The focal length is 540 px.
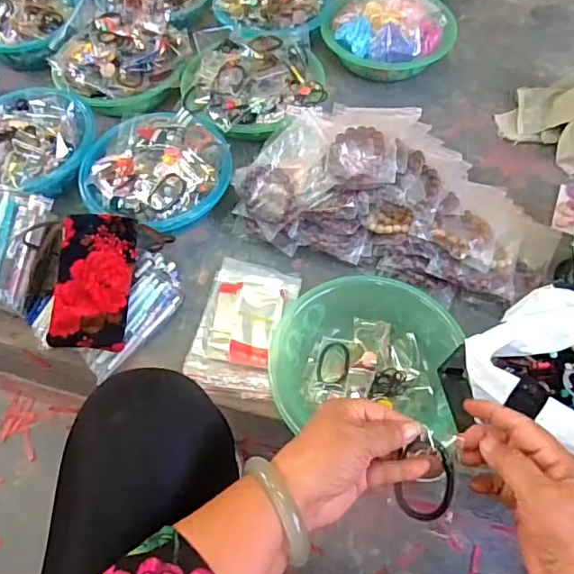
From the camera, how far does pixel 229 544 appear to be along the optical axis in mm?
341

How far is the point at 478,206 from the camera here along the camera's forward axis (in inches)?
30.66

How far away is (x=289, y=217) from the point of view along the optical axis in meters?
0.76

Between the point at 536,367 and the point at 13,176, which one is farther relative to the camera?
the point at 13,176

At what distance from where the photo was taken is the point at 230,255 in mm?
796

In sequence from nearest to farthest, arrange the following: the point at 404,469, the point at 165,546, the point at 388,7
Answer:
the point at 165,546 < the point at 404,469 < the point at 388,7

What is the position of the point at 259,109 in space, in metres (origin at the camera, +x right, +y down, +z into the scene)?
(-0.044, -0.289, 0.860)

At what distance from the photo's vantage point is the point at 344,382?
688mm

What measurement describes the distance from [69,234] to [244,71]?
39.4cm

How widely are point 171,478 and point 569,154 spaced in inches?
31.74

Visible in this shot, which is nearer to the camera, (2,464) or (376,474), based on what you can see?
(376,474)

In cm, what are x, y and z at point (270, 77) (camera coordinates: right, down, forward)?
(-2.7, -34.7, 87.6)

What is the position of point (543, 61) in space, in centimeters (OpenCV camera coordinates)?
(48.8, -43.0, 102.1)

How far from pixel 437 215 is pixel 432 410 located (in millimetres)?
251

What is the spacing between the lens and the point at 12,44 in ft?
3.17

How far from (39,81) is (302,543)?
99.3cm

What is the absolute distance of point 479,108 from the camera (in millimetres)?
955

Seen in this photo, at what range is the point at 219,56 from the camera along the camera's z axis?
2.955 ft

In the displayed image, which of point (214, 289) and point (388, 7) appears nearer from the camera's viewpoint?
point (214, 289)

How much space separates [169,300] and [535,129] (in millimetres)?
671

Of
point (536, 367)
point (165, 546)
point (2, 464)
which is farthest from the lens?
point (2, 464)

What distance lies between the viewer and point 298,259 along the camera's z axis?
807 millimetres

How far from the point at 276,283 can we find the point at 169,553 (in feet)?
1.51
